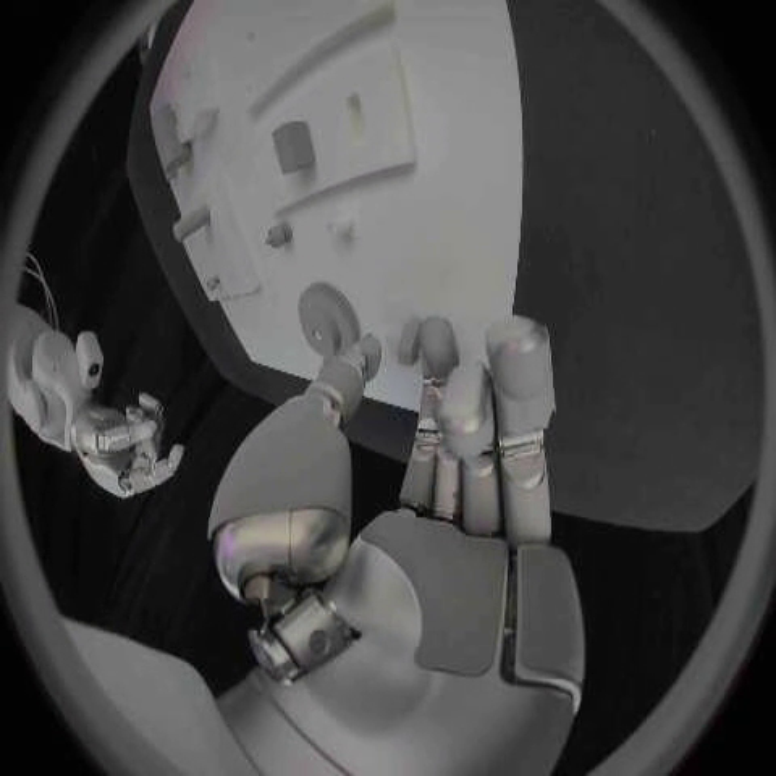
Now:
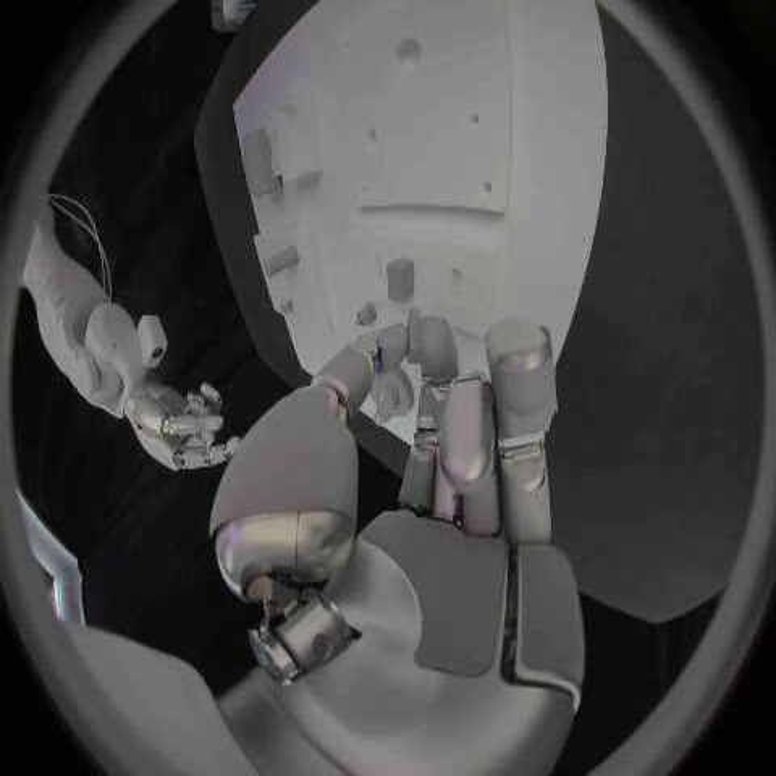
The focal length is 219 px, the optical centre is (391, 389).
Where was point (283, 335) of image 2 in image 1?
[227, 329]
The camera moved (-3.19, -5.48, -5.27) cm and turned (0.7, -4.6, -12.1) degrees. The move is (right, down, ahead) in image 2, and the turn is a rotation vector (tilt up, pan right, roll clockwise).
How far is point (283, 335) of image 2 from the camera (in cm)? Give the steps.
Match in image 1: (227, 329)
Lens distortion: too large to triangulate
Depth ≈ 41.0 cm
